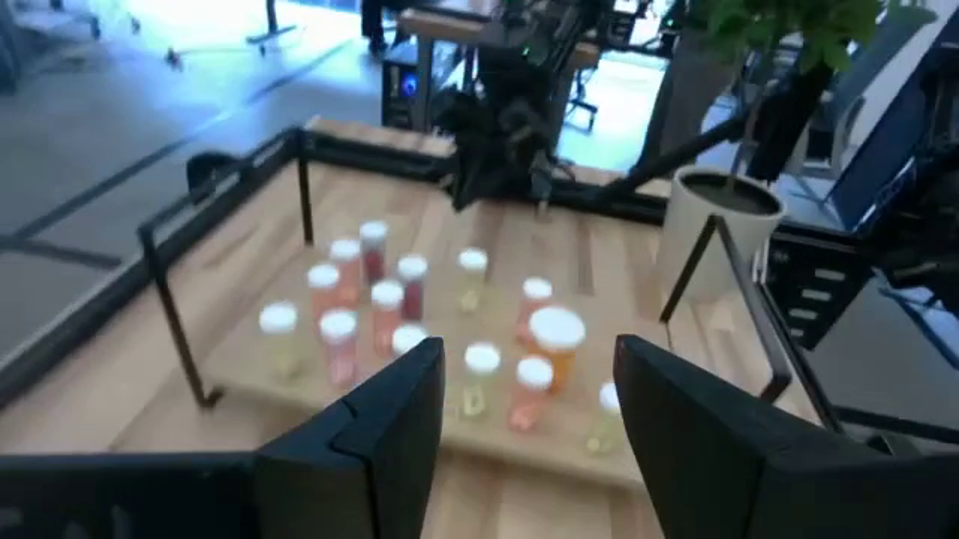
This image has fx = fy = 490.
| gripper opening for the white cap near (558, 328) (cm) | 4.4 |
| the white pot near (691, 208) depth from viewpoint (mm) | 561 |
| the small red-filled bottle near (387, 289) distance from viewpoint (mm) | 397 |
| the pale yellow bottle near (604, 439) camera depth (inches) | 15.0 |
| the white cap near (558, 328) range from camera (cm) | 38.1 |
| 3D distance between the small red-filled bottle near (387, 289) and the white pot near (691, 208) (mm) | 370 |
